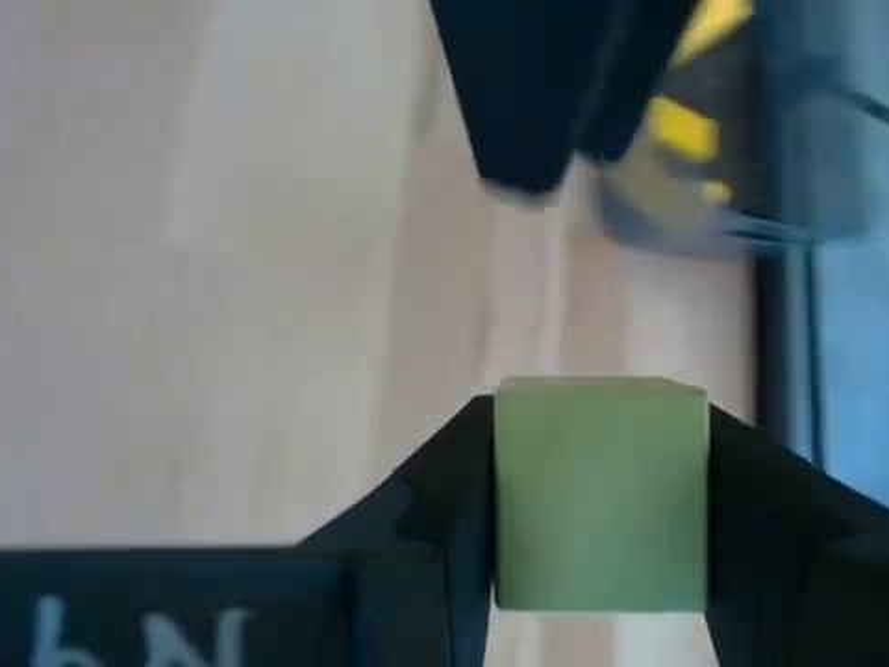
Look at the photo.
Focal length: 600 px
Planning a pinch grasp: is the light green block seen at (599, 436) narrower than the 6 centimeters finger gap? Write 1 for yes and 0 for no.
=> 1
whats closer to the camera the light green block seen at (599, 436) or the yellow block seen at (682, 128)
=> The light green block.
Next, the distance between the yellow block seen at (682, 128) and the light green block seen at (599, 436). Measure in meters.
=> Approx. 0.321 meters.
